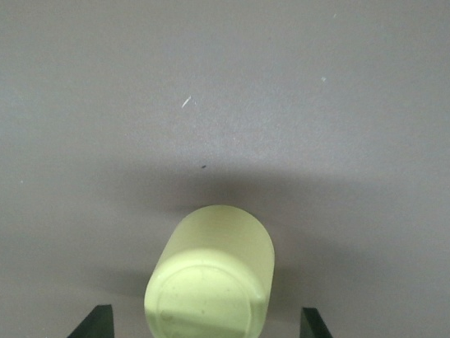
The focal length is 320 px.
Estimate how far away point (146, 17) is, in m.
0.21
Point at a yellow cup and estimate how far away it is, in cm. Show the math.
Position in the image: (207, 293)
Edges: (154, 270), (268, 299)
Size in pixels = √((268 - 154)² + (299 - 270)²) = 118 px
True size ≈ 5.3 cm
Distance from the camera = focal length · true size / size in pixels = 320 · 5.3 / 118 = 14.4 cm
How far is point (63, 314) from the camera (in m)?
0.23
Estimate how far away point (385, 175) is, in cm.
21.0
